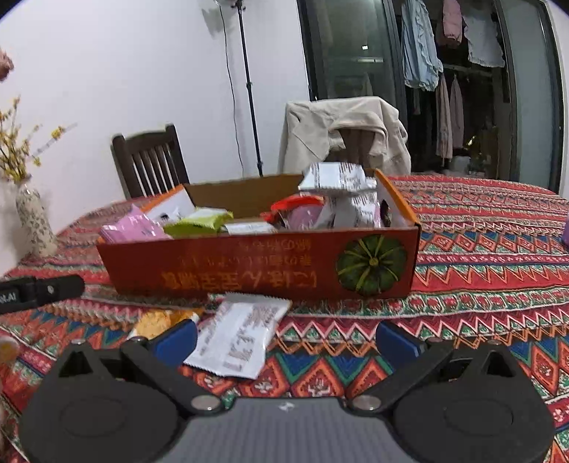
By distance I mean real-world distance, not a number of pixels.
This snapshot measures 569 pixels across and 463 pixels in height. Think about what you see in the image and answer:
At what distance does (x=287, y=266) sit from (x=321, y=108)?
1047 millimetres

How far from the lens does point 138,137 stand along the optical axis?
920 millimetres

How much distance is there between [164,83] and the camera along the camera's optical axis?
1093 mm

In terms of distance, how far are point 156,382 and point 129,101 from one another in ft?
3.821

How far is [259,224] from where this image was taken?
384mm

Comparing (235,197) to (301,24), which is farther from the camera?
(301,24)

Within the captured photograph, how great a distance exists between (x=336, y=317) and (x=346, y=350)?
0.125ft

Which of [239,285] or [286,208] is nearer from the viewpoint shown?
[239,285]

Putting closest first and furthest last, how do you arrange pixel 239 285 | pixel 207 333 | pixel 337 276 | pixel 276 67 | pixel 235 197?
pixel 207 333 → pixel 337 276 → pixel 239 285 → pixel 235 197 → pixel 276 67

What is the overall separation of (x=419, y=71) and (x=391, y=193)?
7.956ft

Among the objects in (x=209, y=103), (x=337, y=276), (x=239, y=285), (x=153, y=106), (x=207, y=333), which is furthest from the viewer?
(x=209, y=103)

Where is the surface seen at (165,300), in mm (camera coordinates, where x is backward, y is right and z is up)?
(-264, -126, -71)

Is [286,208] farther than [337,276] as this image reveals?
Yes

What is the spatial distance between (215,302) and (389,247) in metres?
0.166

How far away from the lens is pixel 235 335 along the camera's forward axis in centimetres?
19.5

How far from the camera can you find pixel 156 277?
25.7cm

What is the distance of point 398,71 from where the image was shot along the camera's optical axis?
1.616 m

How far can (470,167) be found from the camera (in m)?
3.058

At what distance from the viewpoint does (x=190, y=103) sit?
1.308 metres

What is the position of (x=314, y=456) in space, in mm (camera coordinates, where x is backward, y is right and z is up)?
(-37, 5, -40)

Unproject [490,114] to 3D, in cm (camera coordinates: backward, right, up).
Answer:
(-270.6, 277.9, 168.6)

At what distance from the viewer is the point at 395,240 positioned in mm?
201

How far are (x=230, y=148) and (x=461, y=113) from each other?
259.1 cm
